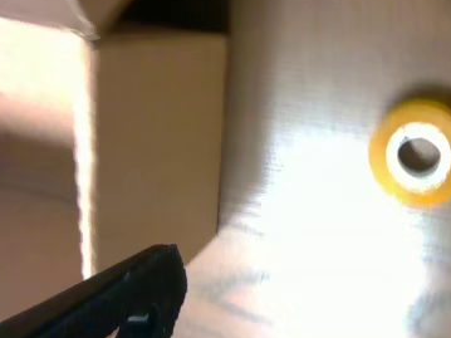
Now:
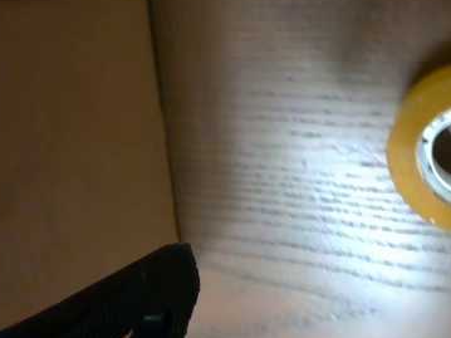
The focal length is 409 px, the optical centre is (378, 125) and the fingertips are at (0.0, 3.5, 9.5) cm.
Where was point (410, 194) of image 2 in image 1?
[380, 177]
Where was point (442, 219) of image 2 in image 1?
[398, 197]
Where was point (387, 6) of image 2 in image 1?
[379, 61]
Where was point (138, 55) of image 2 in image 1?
[216, 75]
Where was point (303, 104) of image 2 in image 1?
[318, 115]
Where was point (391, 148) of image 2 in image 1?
[371, 147]
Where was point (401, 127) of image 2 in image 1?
[378, 134]
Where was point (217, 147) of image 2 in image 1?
[257, 139]
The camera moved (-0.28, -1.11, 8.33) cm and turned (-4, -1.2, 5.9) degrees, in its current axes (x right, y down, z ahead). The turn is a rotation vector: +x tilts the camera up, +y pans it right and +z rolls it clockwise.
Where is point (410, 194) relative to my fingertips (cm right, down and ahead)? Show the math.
Match in image 1: (380, 177)
Lens distortion: small
Corrected for the turn = (380, 177) rotated by (4, 1.2, -5.9) degrees = (392, 147)
Shift in y = 147 - 194 = -47 px
Pixels from centre = 147 - 125 = 22 px
Depth = (focal length · move down - pixels from centre · move ahead) / shift = (409 · (-1.11) - 22 · 8.33) / (-47) = (-453.99 - 183.26) / (-47) = -637.25 / (-47) = 13.6 cm
Right of the camera = (x - centre x) · depth / focal length = (410 - 378) · 13.6 / 409 = 1.1 cm
Down from the camera = (y - centre y) · depth / focal length = (194 - 125) · 13.6 / 409 = 2.3 cm
Offset = (right, down, depth) - fingertips = (1.1, 2.3, 13.6) - (0.0, 3.5, 9.5) = (1.1, -1.2, 4.1) cm
If I closed now, would that point be between the fingertips? no
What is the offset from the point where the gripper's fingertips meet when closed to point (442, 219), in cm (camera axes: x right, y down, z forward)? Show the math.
Match in image 1: (398, 197)
Lens distortion: small
Corrected for the turn = (398, 197) rotated by (4, 1.2, -5.9) degrees = (412, 165)
Shift in y = 165 - 219 = -54 px
Pixels from centre = 165 - 125 = 40 px
Depth = (focal length · move down - pixels from centre · move ahead) / shift = (409 · (-1.11) - 40 · 8.33) / (-54) = (-453.99 - 333.2) / (-54) = -787.19 / (-54) = 14.6 cm
Right of the camera = (x - centre x) · depth / focal length = (442 - 378) · 14.6 / 409 = 2.3 cm
Down from the camera = (y - centre y) · depth / focal length = (219 - 125) · 14.6 / 409 = 3.4 cm
Offset = (right, down, depth) - fingertips = (2.3, 3.4, 14.6) - (0.0, 3.5, 9.5) = (2.3, -0.1, 5.1) cm
If I closed now, would that point be between the fingertips? no
